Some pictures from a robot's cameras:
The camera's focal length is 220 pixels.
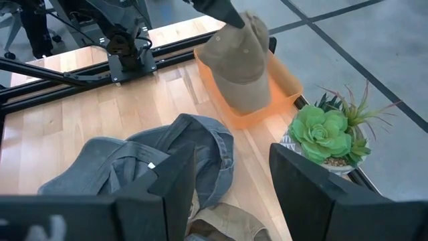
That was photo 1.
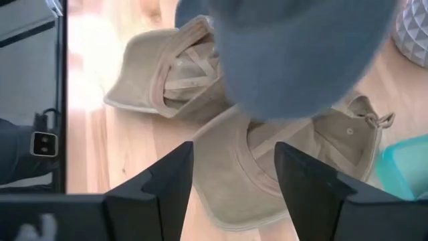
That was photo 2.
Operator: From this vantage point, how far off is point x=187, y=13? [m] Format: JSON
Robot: {"estimate_m": 0.377}
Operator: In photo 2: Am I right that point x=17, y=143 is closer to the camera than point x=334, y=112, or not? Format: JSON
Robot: {"estimate": false}
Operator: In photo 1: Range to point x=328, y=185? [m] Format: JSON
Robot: {"estimate_m": 0.063}
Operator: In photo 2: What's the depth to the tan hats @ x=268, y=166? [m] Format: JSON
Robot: {"estimate_m": 0.302}
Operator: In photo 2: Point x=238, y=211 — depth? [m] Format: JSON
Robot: {"estimate_m": 0.285}
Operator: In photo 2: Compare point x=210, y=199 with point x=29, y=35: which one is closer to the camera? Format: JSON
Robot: {"estimate": "point x=210, y=199"}
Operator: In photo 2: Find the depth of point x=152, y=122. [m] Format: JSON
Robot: {"estimate_m": 0.385}
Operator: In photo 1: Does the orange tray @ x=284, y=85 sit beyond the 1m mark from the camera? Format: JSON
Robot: {"estimate": false}
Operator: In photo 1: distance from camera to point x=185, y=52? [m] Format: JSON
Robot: {"estimate_m": 0.674}
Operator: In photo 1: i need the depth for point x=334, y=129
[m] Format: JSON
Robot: {"estimate_m": 0.345}
